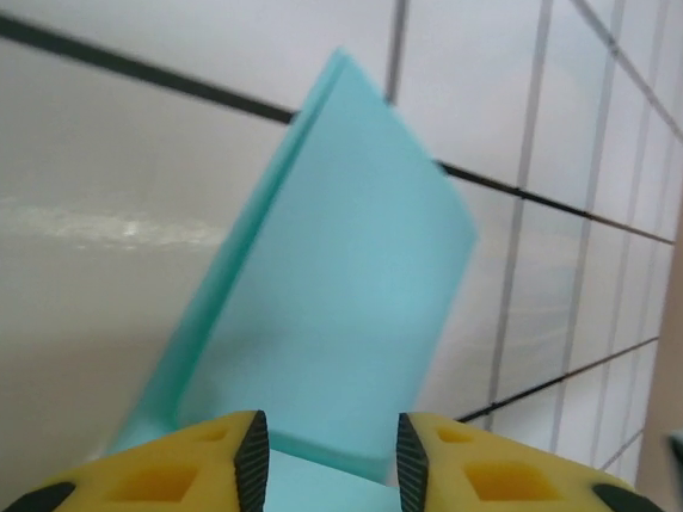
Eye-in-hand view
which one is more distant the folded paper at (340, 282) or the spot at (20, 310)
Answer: I'd go with the folded paper at (340, 282).
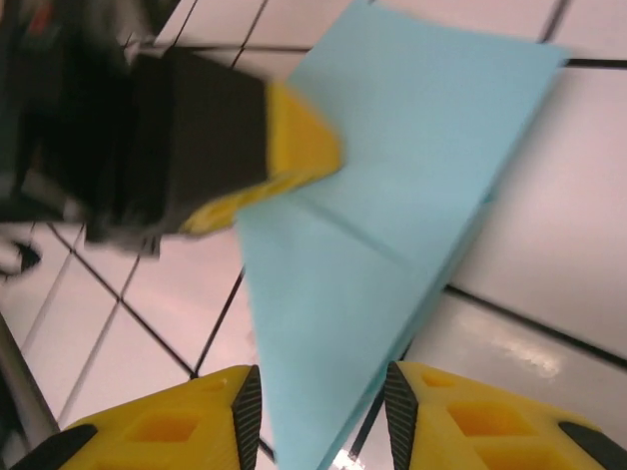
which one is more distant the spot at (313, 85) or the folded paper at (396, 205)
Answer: I'd go with the spot at (313, 85).
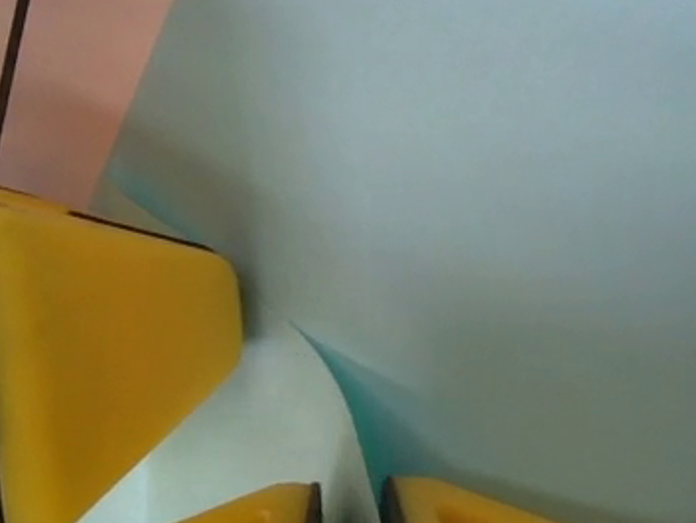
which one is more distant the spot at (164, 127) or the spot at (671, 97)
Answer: I'd go with the spot at (164, 127).
